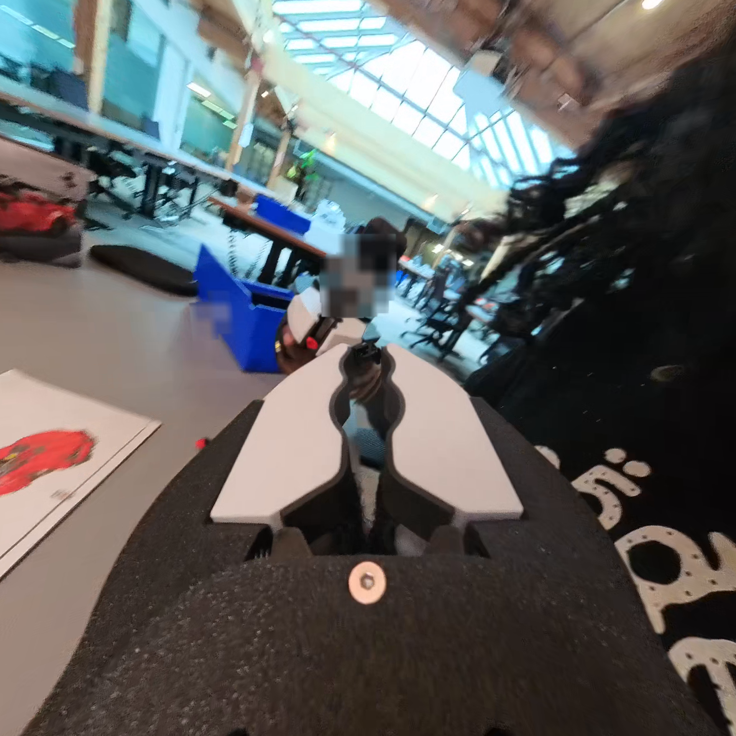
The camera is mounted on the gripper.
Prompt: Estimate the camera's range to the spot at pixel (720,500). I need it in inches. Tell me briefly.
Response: The z-distance from the camera to the spot at pixel (720,500) is 6.7 inches.

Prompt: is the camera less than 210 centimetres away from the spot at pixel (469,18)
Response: No.

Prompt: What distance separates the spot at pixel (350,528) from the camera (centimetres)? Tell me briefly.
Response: From where the picture was taken, the spot at pixel (350,528) is about 28.6 centimetres away.

